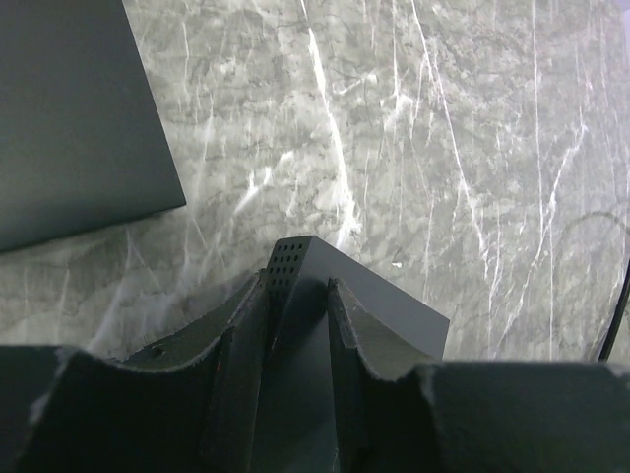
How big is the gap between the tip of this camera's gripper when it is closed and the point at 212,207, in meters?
0.046

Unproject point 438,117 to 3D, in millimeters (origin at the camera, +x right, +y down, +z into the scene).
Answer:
(82, -80, 253)

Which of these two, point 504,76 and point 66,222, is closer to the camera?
point 66,222

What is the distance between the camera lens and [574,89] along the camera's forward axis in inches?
16.58

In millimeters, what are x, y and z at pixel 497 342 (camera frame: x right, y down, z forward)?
(134, 75, 278)

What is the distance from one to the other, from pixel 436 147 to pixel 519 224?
12.0cm

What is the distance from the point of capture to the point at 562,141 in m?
0.388

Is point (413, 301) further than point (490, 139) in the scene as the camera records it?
No

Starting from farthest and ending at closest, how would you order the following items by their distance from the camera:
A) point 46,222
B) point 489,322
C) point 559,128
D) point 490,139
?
point 559,128, point 490,139, point 489,322, point 46,222

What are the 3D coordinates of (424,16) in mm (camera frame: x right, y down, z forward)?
(74, -148, 253)

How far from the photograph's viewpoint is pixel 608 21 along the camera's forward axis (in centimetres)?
52.8

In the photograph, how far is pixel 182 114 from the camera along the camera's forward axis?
0.483 feet

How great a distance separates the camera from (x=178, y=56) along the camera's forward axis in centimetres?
14.8

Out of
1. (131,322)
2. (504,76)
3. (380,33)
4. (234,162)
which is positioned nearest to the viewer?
(131,322)

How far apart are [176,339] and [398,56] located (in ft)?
0.702

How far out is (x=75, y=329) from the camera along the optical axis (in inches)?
4.74

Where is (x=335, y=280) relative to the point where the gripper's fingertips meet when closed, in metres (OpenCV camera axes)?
(0.014, -0.003, -0.010)

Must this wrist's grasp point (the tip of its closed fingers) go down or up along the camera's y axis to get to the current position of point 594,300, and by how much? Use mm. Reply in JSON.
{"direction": "down", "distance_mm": 48}

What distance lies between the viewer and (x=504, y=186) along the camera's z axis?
0.994 ft

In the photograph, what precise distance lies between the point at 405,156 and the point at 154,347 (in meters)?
0.187

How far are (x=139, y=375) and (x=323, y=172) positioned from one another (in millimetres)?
156

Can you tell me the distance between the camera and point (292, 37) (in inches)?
7.21

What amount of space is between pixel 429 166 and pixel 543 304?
0.185 metres

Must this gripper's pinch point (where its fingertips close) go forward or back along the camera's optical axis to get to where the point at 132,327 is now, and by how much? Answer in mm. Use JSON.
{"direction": "back", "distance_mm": 19}

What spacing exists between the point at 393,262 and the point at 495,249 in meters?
0.117

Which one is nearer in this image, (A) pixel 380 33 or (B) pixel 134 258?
(B) pixel 134 258

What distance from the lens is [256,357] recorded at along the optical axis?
112 millimetres
